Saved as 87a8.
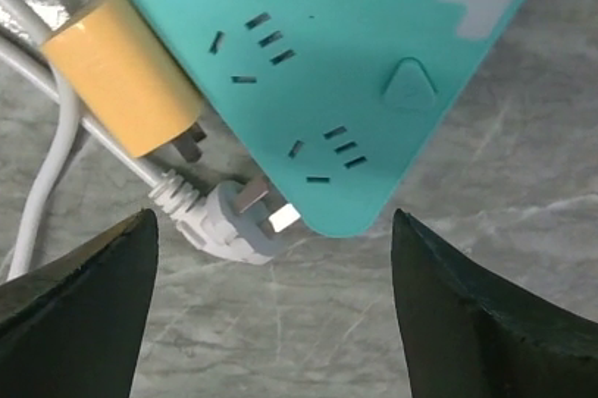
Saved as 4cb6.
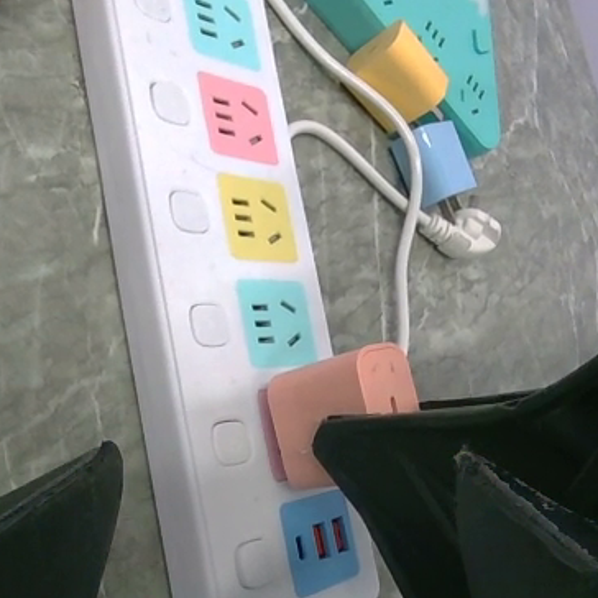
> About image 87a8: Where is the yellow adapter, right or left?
left
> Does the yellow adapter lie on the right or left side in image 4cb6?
right
